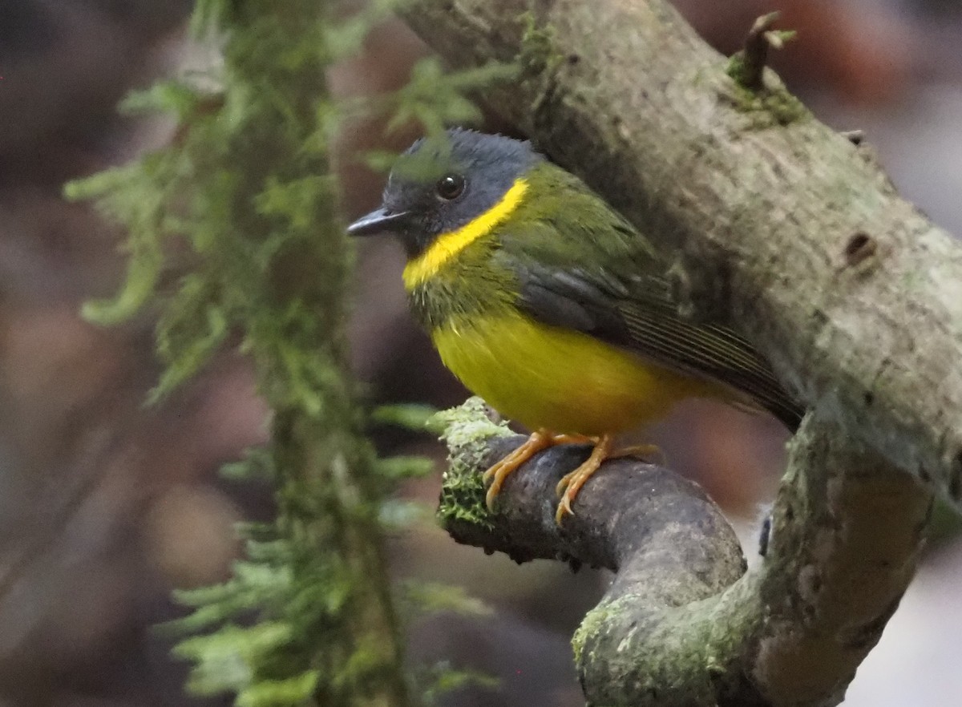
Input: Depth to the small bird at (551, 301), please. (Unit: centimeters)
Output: Roughly 36.2 centimeters.
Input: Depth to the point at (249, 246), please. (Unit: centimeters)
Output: Roughly 21.0 centimeters.
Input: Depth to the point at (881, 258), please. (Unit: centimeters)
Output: Roughly 22.5 centimeters.
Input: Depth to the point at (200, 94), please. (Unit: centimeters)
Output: Roughly 20.8 centimeters.
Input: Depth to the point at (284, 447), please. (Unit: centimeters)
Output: Roughly 21.9 centimeters.
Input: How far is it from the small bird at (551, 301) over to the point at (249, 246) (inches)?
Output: It's about 6.2 inches.
